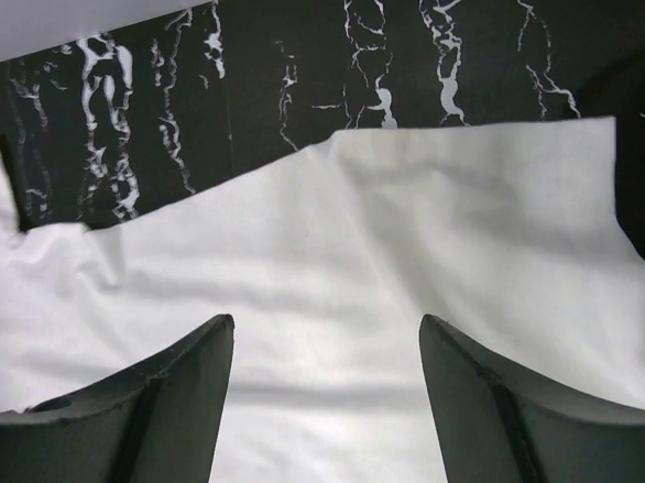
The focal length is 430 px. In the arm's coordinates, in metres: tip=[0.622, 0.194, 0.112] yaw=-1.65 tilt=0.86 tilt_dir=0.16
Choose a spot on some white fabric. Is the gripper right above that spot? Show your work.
White fabric: at (483, 228)
Going straight down, the gripper lands at: (374, 296)
Offset right in the image ≈ 0.058 m
Offset up in the image ≈ 0.036 m
Image right, in the arm's axes = (cos(yaw), sin(yaw)) = (cos(-1.65), sin(-1.65)) = (-0.079, -0.997)
Image up, in the arm's axes = (-sin(yaw), cos(yaw)) = (0.997, -0.079)
Move = offset right · image right + offset up · image up = 0.058 · (-0.079, -0.997) + 0.036 · (0.997, -0.079) = (0.031, -0.061) m
Goal = tip + move = (0.622, 0.194) + (0.031, -0.061) = (0.653, 0.133) m
Distance to move = √(0.031² + (-0.061)²) = 0.068 m
Lined up (within 0.02 m)? 0.068 ≥ 0.02, so no
